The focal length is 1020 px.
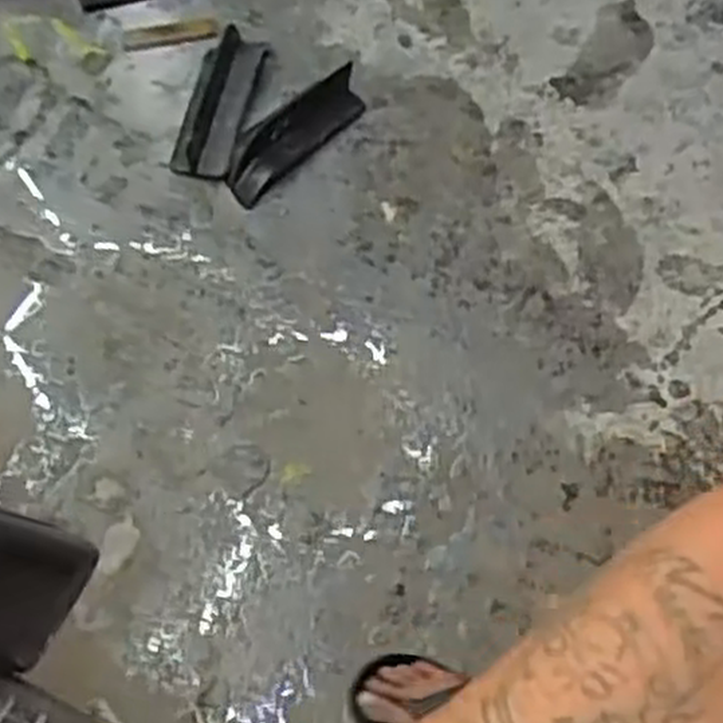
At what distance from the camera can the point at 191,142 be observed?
1647mm

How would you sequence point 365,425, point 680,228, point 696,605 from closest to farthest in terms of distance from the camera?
1. point 696,605
2. point 365,425
3. point 680,228

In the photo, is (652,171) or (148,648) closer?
(148,648)

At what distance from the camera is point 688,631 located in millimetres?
316

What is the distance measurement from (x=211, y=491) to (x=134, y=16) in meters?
0.949

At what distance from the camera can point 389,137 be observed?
1718 millimetres

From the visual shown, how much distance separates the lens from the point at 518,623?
4.316 feet

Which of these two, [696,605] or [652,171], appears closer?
[696,605]

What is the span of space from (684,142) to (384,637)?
0.982 metres

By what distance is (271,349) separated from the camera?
1446 millimetres

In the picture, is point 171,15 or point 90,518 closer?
point 90,518

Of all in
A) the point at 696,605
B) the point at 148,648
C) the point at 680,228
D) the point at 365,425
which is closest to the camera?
the point at 696,605

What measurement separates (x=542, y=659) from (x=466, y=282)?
1.254 m

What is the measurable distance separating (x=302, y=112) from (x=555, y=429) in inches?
26.56

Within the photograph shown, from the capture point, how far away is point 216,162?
163.8cm

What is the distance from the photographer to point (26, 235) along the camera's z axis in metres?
1.538

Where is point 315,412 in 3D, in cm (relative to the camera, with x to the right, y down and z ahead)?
(-6.4, 7.1, 142.1)

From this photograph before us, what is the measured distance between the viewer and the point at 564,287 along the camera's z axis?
5.177ft

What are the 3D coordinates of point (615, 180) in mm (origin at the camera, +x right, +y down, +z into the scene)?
(411, -293, 1692)

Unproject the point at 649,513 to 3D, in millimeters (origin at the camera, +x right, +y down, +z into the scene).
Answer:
(402, 212, 1432)

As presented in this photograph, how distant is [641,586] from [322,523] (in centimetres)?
102.7

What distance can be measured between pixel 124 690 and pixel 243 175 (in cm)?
81.8

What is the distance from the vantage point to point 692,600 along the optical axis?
1.045ft
